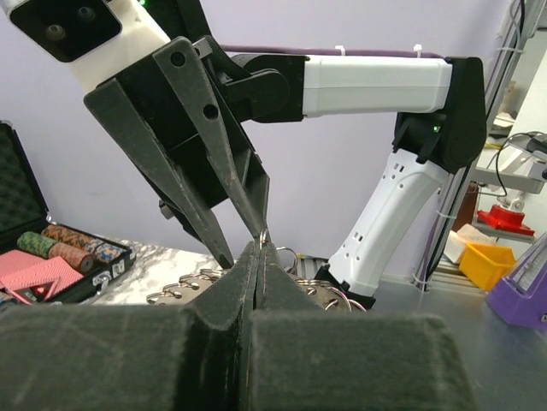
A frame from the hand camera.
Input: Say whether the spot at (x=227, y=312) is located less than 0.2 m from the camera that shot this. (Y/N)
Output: Y
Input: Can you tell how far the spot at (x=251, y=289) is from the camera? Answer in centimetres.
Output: 9.3 cm
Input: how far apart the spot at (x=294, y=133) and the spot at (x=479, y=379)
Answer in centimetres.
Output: 54.6 cm
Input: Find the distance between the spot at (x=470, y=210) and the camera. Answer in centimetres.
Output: 98.1 cm
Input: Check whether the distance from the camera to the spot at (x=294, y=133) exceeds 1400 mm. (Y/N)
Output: N
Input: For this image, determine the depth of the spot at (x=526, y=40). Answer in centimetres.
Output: 58.7 cm
